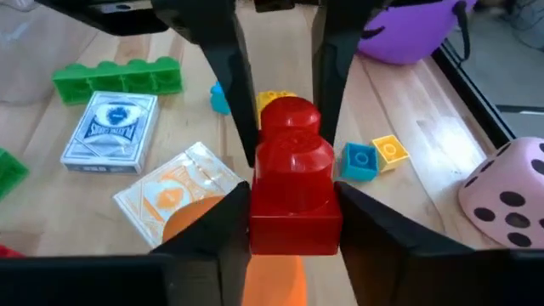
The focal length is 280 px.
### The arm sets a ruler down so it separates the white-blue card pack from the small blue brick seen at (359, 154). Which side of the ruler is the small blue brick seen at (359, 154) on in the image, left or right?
right

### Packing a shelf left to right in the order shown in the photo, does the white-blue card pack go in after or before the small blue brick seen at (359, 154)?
before

